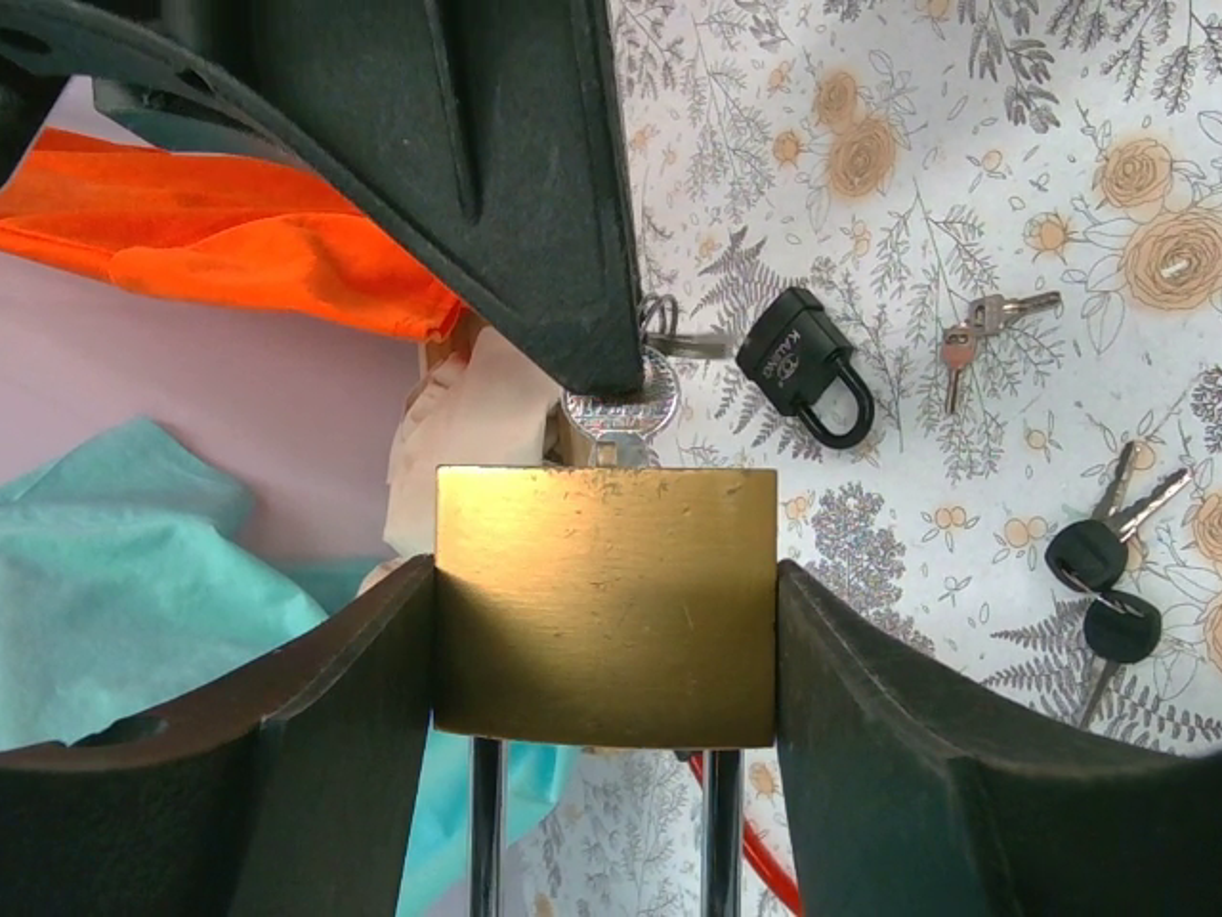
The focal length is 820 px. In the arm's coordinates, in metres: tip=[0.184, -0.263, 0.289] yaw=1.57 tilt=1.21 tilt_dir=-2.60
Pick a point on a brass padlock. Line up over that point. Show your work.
Brass padlock: at (606, 564)
Going straight down, the gripper lands at: (606, 570)
Gap right in the picture ≈ 0.017 m
Gap up in the picture ≈ 0.002 m
Picture right, in the arm's axes = (cos(yaw), sin(yaw)) = (cos(1.57), sin(1.57)) = (0.001, 1.000)
Picture up, in the arm's axes = (-sin(yaw), cos(yaw)) = (-1.000, 0.001)
Move = gap right · picture right + gap up · picture up = 0.017 · (0.001, 1.000) + 0.002 · (-1.000, 0.001) = (-0.002, 0.017) m
New position = tip + move = (0.184, -0.263) + (-0.002, 0.017) = (0.182, -0.246) m
Length of the move = √((-0.002)² + 0.017²) = 0.017 m
Lined up to begin with (within 0.02 m)? 0.017 < 0.02, so yes
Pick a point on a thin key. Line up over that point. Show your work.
Thin key: at (1083, 554)
Going straight down, the gripper lands at: (606, 570)
Gap right in the picture ≈ -0.036 m (measured parallel to the ground, though from here the point appears right of the landing spot)
Gap up in the picture ≈ -0.006 m
Picture right, in the arm's axes = (cos(yaw), sin(yaw)) = (cos(1.57), sin(1.57)) = (0.001, 1.000)
Picture up, in the arm's axes = (-sin(yaw), cos(yaw)) = (-1.000, 0.001)
Move = gap right · picture right + gap up · picture up = -0.036 · (0.001, 1.000) + (-0.006) · (-1.000, 0.001) = (0.006, -0.036) m
New position = tip + move = (0.184, -0.263) + (0.006, -0.036) = (0.190, -0.299) m
Length of the move = √(0.006² + (-0.036)²) = 0.036 m
Lined up to begin with (within 0.02 m)? 0.036 ≥ 0.02, so no
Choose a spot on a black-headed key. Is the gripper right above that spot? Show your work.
Black-headed key: at (1123, 619)
Going straight down, the gripper lands at: (606, 570)
Gap right in the picture ≈ -0.024 m (measured parallel to the ground, though from here the point appears right of the landing spot)
Gap up in the picture ≈ -0.031 m
Picture right, in the arm's axes = (cos(yaw), sin(yaw)) = (cos(1.57), sin(1.57)) = (0.001, 1.000)
Picture up, in the arm's axes = (-sin(yaw), cos(yaw)) = (-1.000, 0.001)
Move = gap right · picture right + gap up · picture up = -0.024 · (0.001, 1.000) + (-0.031) · (-1.000, 0.001) = (0.031, -0.024) m
New position = tip + move = (0.184, -0.263) + (0.031, -0.024) = (0.215, -0.287) m
Length of the move = √(0.031² + (-0.024)²) = 0.039 m
Lined up (within 0.02 m)? 0.039 ≥ 0.02, so no
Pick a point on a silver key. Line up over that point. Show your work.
Silver key: at (993, 310)
Going straight down, the gripper lands at: (606, 570)
Gap right in the picture ≈ -0.075 m (measured parallel to the ground, though from here the point appears right of the landing spot)
Gap up in the picture ≈ 0.104 m
Picture right, in the arm's axes = (cos(yaw), sin(yaw)) = (cos(1.57), sin(1.57)) = (0.001, 1.000)
Picture up, in the arm's axes = (-sin(yaw), cos(yaw)) = (-1.000, 0.001)
Move = gap right · picture right + gap up · picture up = -0.075 · (0.001, 1.000) + 0.104 · (-1.000, 0.001) = (-0.104, -0.075) m
New position = tip + move = (0.184, -0.263) + (-0.104, -0.075) = (0.080, -0.338) m
Length of the move = √((-0.104)² + (-0.075)²) = 0.128 m
Lined up to begin with (within 0.02 m)? 0.128 ≥ 0.02, so no
